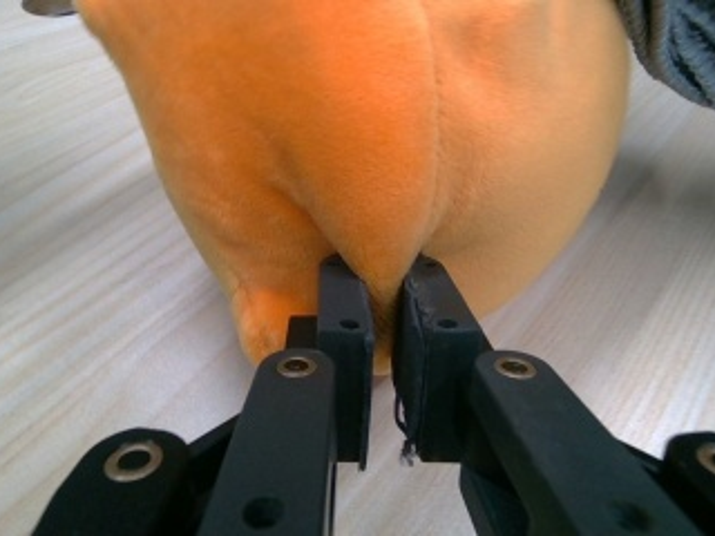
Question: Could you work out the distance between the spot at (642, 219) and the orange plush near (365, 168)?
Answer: Looks like 0.159 m.

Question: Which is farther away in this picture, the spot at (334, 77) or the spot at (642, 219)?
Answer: The spot at (642, 219), by depth.

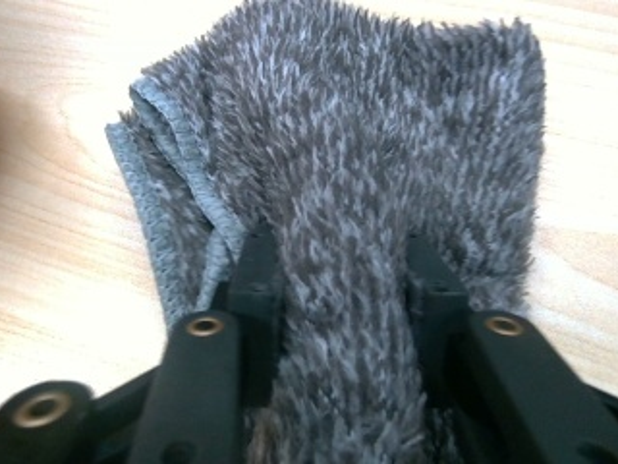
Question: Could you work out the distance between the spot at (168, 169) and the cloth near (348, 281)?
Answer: Looks like 0.057 m.

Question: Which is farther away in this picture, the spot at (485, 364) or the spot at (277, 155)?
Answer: The spot at (277, 155), by depth.

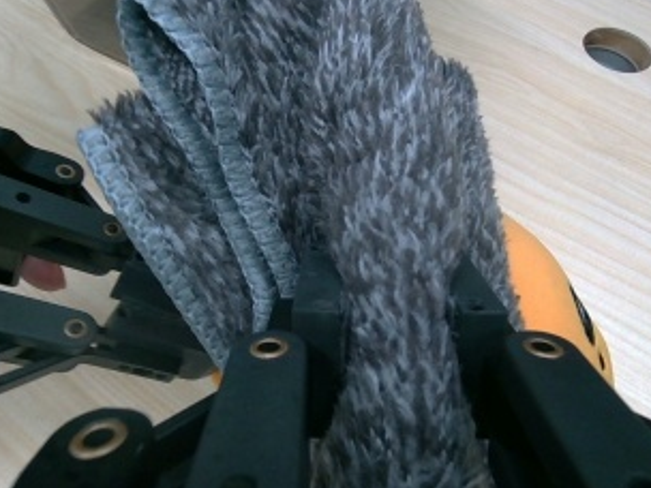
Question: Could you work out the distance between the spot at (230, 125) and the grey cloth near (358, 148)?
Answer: Looks like 0.027 m.

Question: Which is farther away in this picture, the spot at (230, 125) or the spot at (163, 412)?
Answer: The spot at (163, 412), by depth.

